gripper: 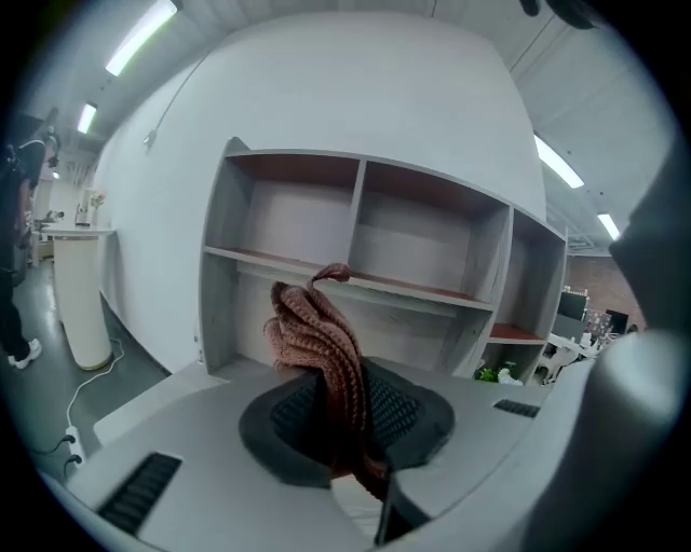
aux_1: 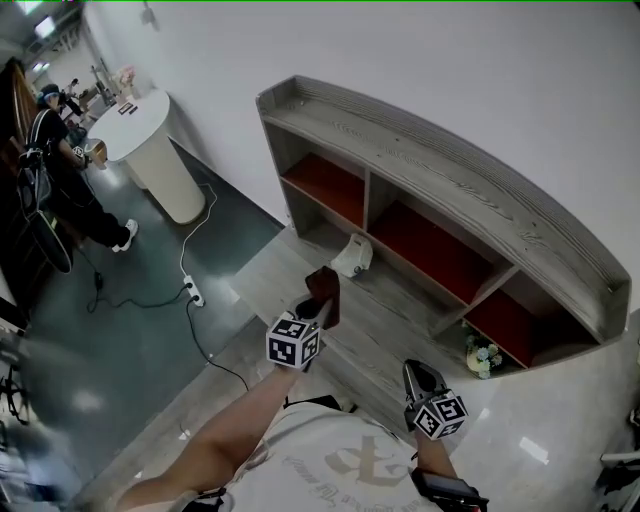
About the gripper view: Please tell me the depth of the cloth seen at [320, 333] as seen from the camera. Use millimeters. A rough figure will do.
91 mm
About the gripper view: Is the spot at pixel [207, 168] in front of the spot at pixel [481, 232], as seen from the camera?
no
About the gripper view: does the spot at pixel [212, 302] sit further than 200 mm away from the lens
yes
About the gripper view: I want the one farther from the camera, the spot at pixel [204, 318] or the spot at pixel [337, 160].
the spot at pixel [204, 318]
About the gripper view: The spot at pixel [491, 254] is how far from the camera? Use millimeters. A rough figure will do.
280 mm
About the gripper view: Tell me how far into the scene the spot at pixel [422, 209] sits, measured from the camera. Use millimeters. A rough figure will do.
368 mm
